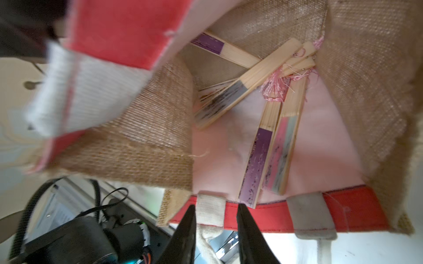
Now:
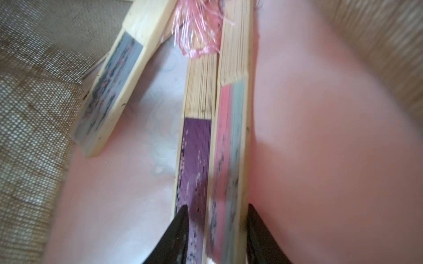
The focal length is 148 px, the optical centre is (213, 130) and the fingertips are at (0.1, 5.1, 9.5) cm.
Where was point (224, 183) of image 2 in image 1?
[278, 157]
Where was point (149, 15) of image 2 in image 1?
[255, 77]
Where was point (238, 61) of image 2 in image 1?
[294, 108]
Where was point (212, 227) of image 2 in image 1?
[267, 175]
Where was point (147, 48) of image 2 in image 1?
[249, 90]
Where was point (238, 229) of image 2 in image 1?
[284, 173]
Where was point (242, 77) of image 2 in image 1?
[295, 114]
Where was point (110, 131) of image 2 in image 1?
[213, 121]
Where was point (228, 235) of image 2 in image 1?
[278, 176]
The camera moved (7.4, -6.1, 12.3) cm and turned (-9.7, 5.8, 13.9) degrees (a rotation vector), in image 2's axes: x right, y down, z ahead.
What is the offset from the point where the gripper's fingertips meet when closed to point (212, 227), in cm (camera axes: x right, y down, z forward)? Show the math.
Same point in image 1: (267, 175)
Lens distortion: small
Corrected for the turn = (267, 175) rotated by (9.7, -5.8, -13.9) degrees = (255, 136)
Disparity in y = 136 - 227 = -91 px
Pixels from centre = 136 - 130 = 6 px
Depth = (focal length * move down - pixels from centre * move ahead) / disparity = (148 * (-6.1) - 6 * 12.3) / (-91) = (-902.8 - 73.8) / (-91) = -976.6 / (-91) = 10.7 cm
Right of the camera ~ -0.1 cm
Down from the camera ~ 6.6 cm
Offset = (right, down, depth) - fingertips = (-0.1, 6.6, 10.7) - (0.1, 5.1, 9.5) = (-0.2, 1.5, 1.2) cm
If I closed now, would that point be between the fingertips? no
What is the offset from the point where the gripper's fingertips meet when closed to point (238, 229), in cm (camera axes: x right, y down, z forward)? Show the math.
Same point in image 1: (284, 173)
Lens distortion: small
Corrected for the turn = (284, 173) rotated by (9.7, -5.8, -13.9) degrees = (270, 131)
Disparity in y = 131 - 229 = -98 px
Pixels from centre = 131 - 130 = 1 px
Depth = (focal length * move down - pixels from centre * move ahead) / disparity = (148 * (-6.1) - 1 * 12.3) / (-98) = (-902.8 - 12.3) / (-98) = -915.1 / (-98) = 9.3 cm
Right of the camera ~ 1.6 cm
Down from the camera ~ 5.8 cm
Offset = (right, down, depth) - fingertips = (1.6, 5.8, 9.3) - (0.1, 5.1, 9.5) = (1.5, 0.7, -0.2) cm
If I closed now, would that point be between the fingertips? yes
